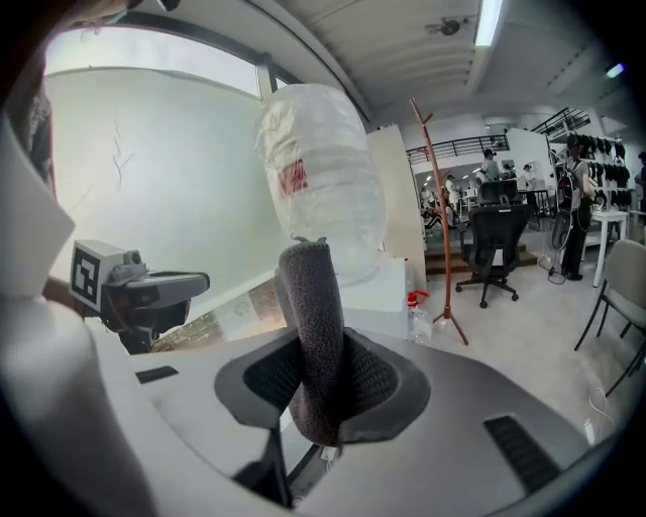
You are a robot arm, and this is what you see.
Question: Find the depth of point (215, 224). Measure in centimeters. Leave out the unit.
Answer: 60.4

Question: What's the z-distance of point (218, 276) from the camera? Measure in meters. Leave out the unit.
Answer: 0.601

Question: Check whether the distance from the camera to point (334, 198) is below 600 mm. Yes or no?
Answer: Yes

